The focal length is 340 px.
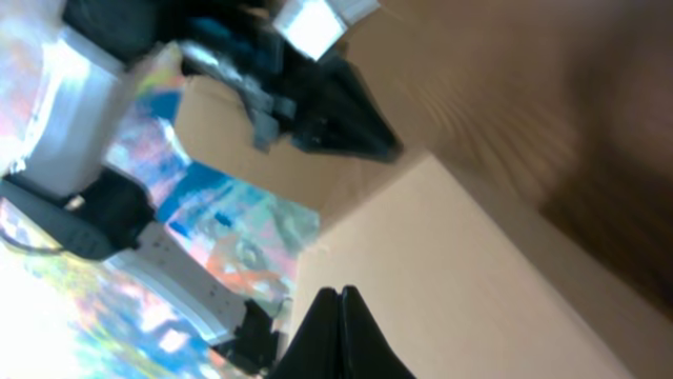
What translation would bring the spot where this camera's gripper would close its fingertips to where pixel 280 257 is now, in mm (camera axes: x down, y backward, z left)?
(196, -1046, 177)

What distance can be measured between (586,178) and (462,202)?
100 millimetres

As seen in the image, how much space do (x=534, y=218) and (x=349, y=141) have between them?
15.4 cm

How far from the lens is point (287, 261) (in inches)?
45.06

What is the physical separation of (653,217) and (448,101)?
0.341 metres

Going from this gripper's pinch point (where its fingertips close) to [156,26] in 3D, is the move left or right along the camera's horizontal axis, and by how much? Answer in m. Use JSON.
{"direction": "left", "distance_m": 0.134}

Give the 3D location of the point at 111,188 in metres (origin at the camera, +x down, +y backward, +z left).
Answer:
(0.001, -0.405, 0.265)

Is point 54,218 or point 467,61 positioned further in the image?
point 467,61

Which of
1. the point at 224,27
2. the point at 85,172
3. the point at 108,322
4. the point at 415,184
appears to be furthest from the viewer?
the point at 108,322

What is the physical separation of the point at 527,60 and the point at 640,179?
19.9 centimetres

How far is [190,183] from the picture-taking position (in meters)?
1.061

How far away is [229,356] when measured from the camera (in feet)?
1.580

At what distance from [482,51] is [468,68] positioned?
28mm

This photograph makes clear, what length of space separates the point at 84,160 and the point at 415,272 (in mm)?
341

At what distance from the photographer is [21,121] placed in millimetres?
944

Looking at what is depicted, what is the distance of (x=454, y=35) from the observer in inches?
22.53

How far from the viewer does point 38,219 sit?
0.356 metres

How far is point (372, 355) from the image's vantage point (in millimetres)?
61

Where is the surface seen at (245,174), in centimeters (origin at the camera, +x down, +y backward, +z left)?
(-4.2, -102.2, 26.3)

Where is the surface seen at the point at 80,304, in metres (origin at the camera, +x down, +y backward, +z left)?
(0.441, -1.277, 0.957)

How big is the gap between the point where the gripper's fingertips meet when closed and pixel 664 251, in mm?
186

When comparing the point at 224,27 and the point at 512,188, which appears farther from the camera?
the point at 512,188

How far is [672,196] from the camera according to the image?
179mm

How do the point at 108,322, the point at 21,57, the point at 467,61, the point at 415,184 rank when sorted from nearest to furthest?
1. the point at 415,184
2. the point at 467,61
3. the point at 21,57
4. the point at 108,322

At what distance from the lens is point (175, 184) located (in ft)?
3.479

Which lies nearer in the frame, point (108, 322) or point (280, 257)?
point (280, 257)

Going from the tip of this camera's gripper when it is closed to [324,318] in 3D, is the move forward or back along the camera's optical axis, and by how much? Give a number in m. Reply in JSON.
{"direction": "back", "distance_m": 0.020}
